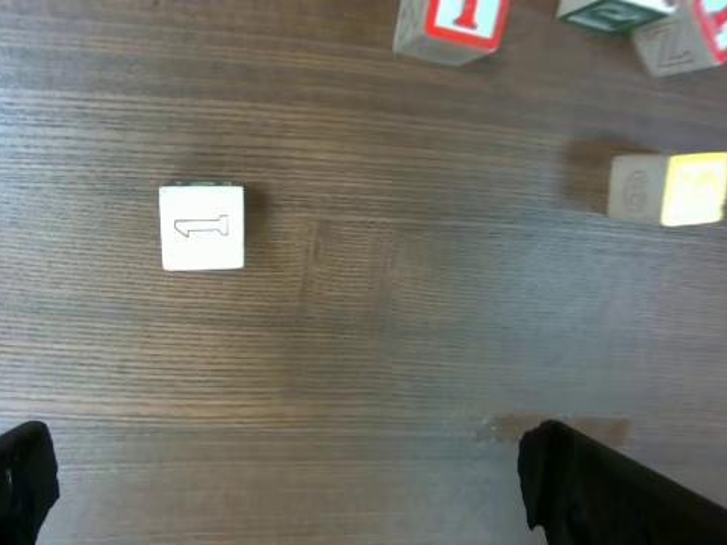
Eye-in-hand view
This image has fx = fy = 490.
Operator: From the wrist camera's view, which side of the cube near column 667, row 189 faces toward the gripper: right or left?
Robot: Left.
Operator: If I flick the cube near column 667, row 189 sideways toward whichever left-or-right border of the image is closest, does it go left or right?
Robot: Right.
